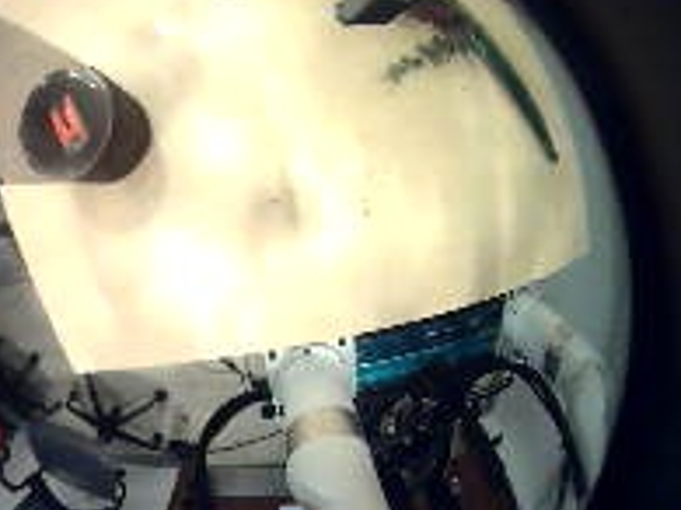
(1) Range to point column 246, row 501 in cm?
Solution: 109
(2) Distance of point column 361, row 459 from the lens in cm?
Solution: 23
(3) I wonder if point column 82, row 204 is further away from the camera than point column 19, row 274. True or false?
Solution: false
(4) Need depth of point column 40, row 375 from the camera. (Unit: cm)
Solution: 71
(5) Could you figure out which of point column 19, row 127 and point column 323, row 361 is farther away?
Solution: point column 323, row 361
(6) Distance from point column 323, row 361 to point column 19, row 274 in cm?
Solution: 158
